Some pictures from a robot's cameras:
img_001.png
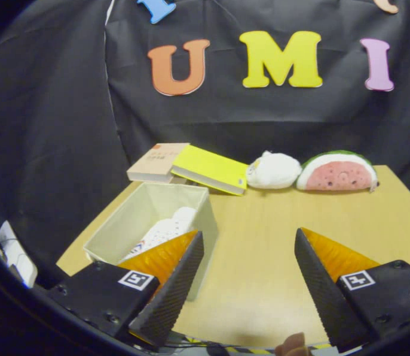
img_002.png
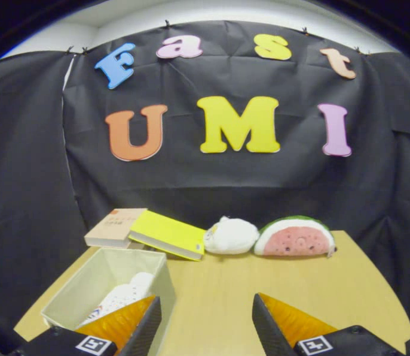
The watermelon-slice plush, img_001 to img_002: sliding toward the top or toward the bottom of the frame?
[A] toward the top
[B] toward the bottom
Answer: B
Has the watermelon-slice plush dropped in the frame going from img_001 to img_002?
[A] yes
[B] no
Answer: A
